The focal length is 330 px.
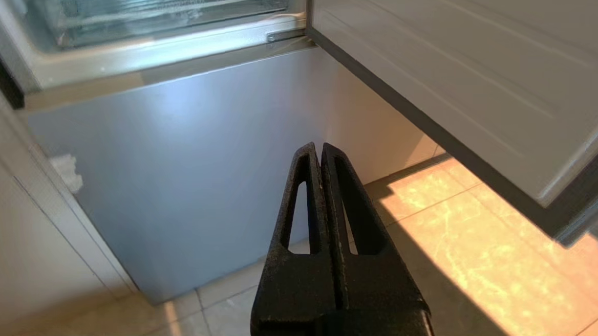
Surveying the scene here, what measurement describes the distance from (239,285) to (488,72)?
1014 millimetres

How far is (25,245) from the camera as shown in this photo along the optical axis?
2.570 feet

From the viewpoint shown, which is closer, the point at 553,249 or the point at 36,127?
the point at 36,127

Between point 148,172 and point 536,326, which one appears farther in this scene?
point 536,326

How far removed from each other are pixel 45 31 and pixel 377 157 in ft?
3.542

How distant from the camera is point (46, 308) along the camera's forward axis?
944 mm

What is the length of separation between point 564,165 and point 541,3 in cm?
16.7

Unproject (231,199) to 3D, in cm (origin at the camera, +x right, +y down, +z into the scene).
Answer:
(-18.6, 8.6, 91.5)

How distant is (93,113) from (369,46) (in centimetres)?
50.3

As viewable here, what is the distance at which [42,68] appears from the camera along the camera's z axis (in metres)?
0.564

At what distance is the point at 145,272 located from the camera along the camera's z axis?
0.926 meters

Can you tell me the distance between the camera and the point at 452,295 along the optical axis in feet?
3.813

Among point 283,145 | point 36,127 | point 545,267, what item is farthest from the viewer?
point 545,267

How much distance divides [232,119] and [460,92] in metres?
0.476

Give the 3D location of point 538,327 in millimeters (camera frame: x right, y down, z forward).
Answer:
(762, 507, 1074)

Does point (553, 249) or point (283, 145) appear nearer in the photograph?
point (283, 145)

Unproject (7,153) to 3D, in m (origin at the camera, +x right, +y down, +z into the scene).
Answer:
(-0.570, -0.029, 0.637)

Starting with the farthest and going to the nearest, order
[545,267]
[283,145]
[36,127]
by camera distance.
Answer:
[545,267] → [283,145] → [36,127]

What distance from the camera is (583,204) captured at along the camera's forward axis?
35.4 centimetres

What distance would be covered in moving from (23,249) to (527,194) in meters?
1.029

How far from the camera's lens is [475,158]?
0.454 metres

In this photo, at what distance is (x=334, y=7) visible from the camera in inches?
24.61

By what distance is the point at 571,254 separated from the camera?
4.275ft
